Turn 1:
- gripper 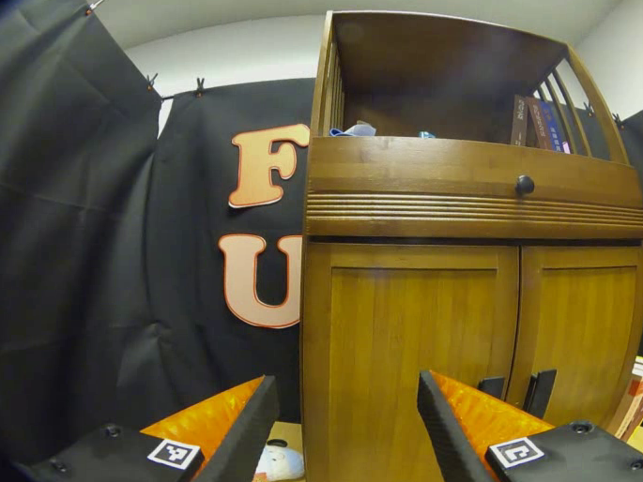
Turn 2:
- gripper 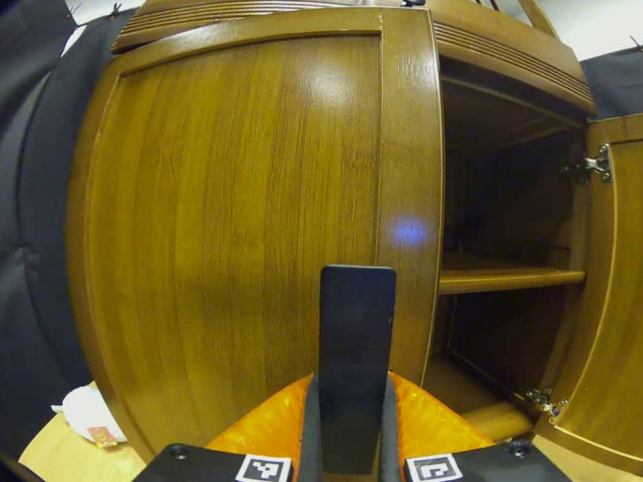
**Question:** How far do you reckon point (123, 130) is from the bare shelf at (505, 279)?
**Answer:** 36.3 centimeters

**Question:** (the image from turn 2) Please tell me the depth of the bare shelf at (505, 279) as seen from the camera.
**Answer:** 24.5 centimeters

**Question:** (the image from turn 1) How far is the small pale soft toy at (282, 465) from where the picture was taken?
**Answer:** 47.3 centimeters

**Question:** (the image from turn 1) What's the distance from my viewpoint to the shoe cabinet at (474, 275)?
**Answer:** 32.9 centimeters

